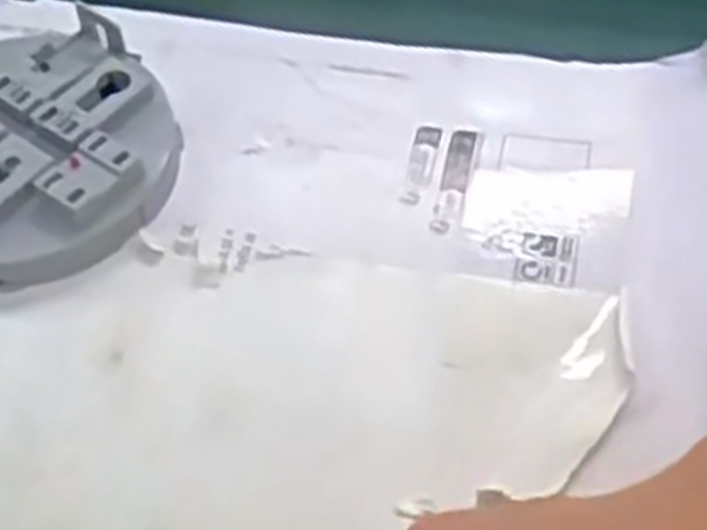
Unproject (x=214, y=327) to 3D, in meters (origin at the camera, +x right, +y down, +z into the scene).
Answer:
(-0.044, 0.020, 0.401)

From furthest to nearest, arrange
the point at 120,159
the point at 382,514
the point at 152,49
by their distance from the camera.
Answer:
the point at 152,49
the point at 120,159
the point at 382,514

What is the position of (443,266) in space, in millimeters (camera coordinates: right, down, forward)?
(30, 0, 414)

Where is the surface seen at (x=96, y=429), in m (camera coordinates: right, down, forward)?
(-0.077, 0.049, 0.383)

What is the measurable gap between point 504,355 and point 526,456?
0.121ft

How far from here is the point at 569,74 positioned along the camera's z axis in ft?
1.493

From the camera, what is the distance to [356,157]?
0.440 meters

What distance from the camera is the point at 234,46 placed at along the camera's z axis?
0.475 m

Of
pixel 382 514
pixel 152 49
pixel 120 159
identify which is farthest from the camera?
pixel 152 49

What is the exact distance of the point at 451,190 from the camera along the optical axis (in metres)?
0.431

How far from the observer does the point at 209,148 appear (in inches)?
17.58

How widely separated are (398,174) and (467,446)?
0.354 ft

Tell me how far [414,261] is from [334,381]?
52 millimetres

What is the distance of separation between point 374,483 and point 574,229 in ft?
0.370

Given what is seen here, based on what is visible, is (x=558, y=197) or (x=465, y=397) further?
(x=558, y=197)

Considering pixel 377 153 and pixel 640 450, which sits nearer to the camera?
pixel 640 450

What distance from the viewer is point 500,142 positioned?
444 millimetres

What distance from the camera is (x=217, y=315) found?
40.3 centimetres

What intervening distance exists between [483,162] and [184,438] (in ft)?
0.470

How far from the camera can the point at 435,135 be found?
17.48 inches

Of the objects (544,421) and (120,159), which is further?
(120,159)

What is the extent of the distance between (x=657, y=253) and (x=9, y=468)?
0.210 meters

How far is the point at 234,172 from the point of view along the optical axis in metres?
0.438
